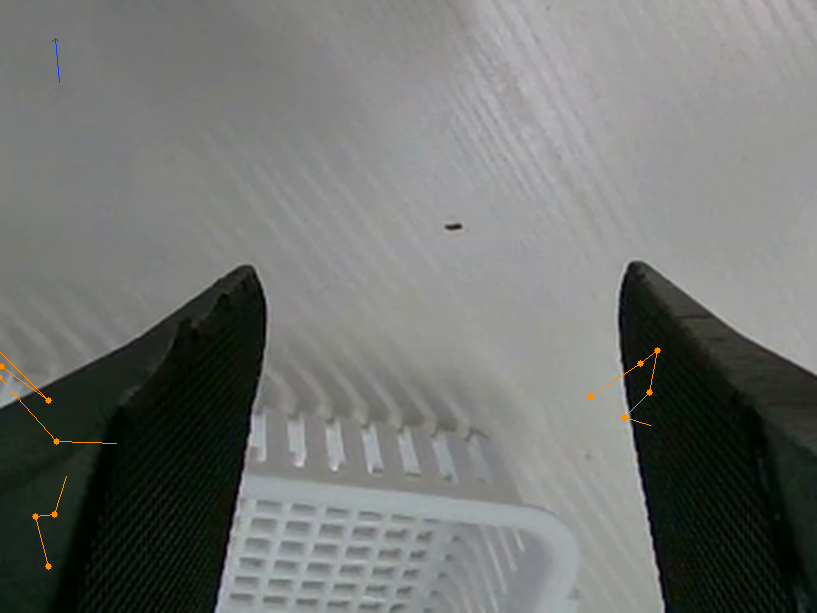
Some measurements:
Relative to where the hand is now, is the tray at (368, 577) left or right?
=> Left
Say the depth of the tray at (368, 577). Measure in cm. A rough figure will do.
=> 27cm
